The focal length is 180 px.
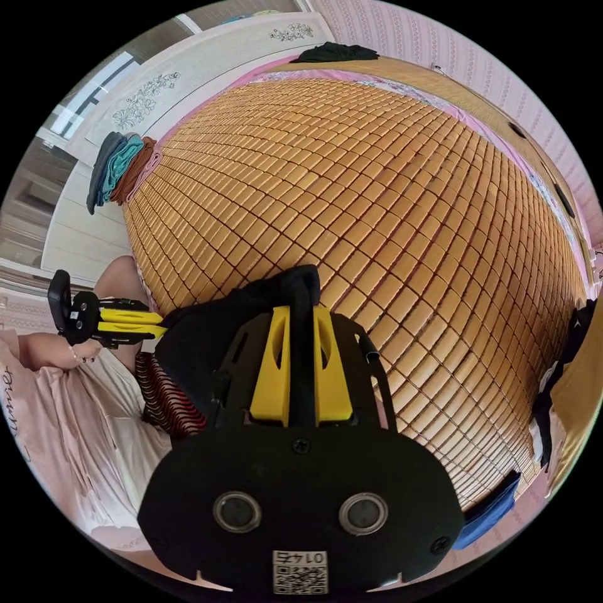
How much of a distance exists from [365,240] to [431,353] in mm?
160

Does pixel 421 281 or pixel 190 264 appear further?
pixel 190 264

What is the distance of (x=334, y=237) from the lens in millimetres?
216

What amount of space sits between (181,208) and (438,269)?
48.0 centimetres

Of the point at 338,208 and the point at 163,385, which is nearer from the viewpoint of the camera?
the point at 338,208

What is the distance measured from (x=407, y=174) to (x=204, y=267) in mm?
362

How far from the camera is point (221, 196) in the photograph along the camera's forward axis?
0.271 meters

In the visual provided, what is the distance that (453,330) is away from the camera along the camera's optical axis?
0.168 metres

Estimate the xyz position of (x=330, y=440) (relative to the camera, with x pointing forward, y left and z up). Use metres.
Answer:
(0.045, -0.009, -0.041)

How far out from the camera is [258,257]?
0.778 ft

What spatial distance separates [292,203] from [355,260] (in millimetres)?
131

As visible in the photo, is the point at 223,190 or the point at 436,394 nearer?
the point at 436,394

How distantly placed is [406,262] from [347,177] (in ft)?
0.527

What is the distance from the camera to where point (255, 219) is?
0.247 meters

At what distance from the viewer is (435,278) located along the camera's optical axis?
0.590 feet

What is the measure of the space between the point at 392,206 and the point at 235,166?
1.016ft

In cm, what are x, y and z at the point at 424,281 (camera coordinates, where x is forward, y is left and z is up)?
(18.3, -14.9, 3.2)

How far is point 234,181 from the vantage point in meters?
0.270

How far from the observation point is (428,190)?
0.192 metres

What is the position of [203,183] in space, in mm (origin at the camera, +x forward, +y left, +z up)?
(290, 211, 267)

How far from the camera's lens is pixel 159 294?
279mm
